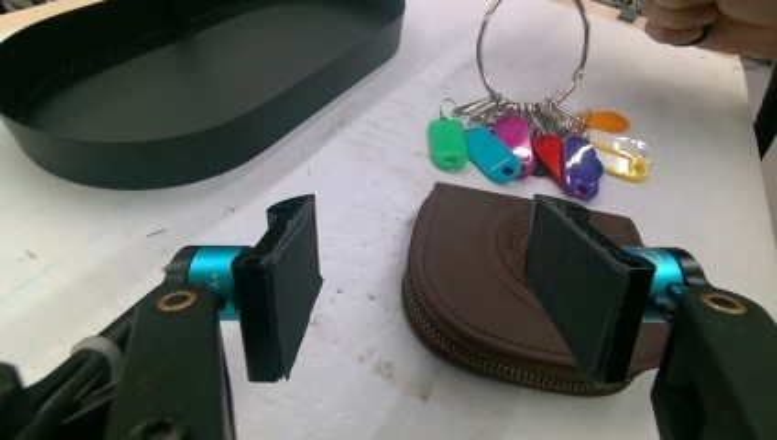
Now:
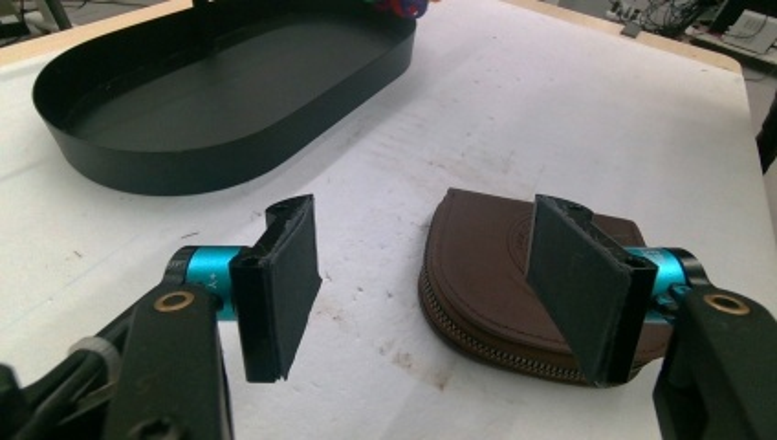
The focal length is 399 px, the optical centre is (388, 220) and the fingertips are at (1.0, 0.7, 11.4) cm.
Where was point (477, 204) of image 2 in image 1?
[465, 199]
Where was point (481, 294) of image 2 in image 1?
[467, 299]
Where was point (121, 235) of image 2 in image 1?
[80, 233]
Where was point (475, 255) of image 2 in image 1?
[462, 256]
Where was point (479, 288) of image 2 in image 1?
[466, 293]
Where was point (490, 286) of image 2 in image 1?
[477, 290]
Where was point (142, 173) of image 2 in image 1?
[105, 165]
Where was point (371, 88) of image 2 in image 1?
[356, 74]
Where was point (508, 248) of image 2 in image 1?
[497, 247]
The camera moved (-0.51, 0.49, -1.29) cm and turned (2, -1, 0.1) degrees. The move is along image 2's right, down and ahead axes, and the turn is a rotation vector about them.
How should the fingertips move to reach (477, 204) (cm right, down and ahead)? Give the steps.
In image 1: (465, 199)
Lens distortion: small
With the camera's turn undone = (465, 199) rotated by (-2, 1, -0.1) degrees = (472, 213)
Parallax in y = 213 - 204 = 9 px, too small to triangulate
Depth by eye: about 19.8 cm
Right of the camera = (x - centre x) * depth / focal length = (477 - 388) * 19.8 / 399 = 4.4 cm
Down from the camera = (y - centre y) * depth / focal length = (204 - 220) * 19.8 / 399 = -0.8 cm
From the fingertips = (right, down, depth) - fingertips = (4.4, -0.8, 19.8) - (1.0, 0.7, 11.4) = (3.4, -1.5, 8.4) cm
Between the fingers? no
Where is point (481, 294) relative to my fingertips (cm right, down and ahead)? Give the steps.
In image 1: (467, 299)
Lens distortion: small
With the camera's turn undone = (467, 299) rotated by (-2, 1, -0.1) degrees = (475, 314)
Parallax in y = 314 - 294 = 20 px
Pixels from centre = 314 - 220 = 94 px
Depth = (focal length * move down - pixels from centre * move ahead) / parallax = (399 * 0.49 - 94 * (-1.29)) / 20 = (195.51 - (-121.26)) / 20 = 316.77 / 20 = 15.8 cm
Right of the camera = (x - centre x) * depth / focal length = (481 - 388) * 15.8 / 399 = 3.7 cm
Down from the camera = (y - centre y) * depth / focal length = (294 - 220) * 15.8 / 399 = 2.9 cm
From the fingertips = (right, down, depth) - fingertips = (3.7, 2.9, 15.8) - (1.0, 0.7, 11.4) = (2.7, 2.2, 4.4) cm
Between the fingers? no
